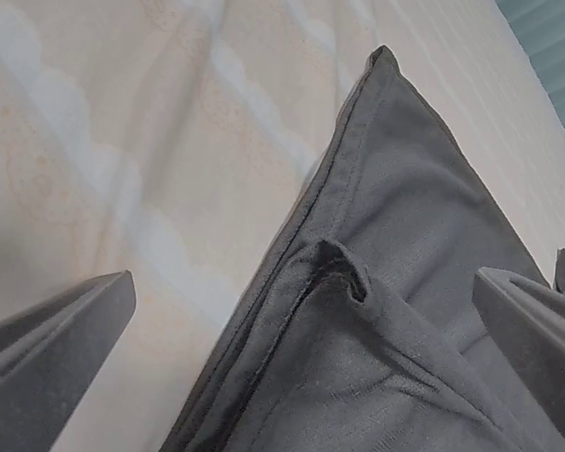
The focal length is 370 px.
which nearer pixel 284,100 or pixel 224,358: Pixel 224,358.
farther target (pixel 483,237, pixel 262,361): Pixel 483,237.
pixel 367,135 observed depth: 0.198m.
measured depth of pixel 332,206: 0.166m.
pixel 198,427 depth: 0.115m.
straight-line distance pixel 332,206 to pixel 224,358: 0.078m.
